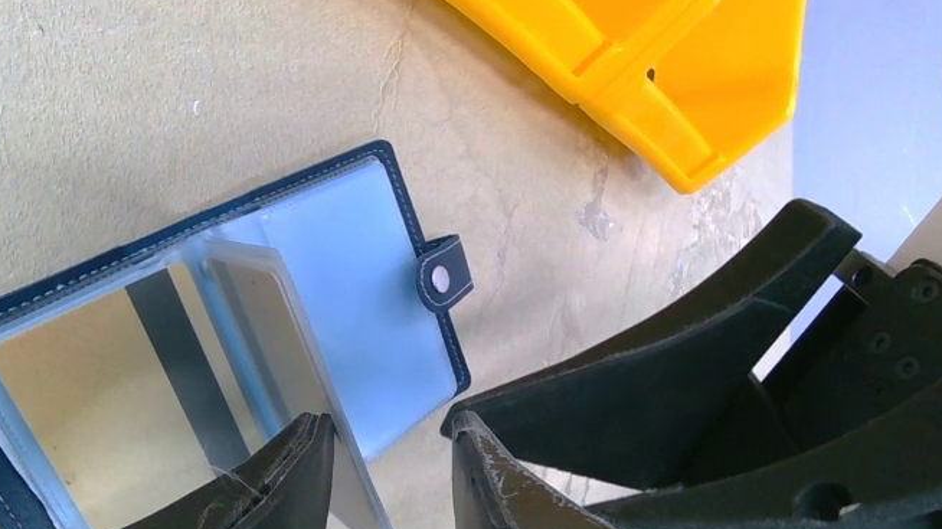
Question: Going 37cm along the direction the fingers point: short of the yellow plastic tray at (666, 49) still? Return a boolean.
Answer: False

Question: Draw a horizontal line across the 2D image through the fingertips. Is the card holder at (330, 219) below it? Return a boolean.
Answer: False

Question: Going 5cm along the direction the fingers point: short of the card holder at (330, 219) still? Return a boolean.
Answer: True

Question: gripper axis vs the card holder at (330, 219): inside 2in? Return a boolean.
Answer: True

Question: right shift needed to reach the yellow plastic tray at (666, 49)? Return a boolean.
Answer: True

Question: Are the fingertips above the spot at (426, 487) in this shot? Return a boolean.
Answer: True

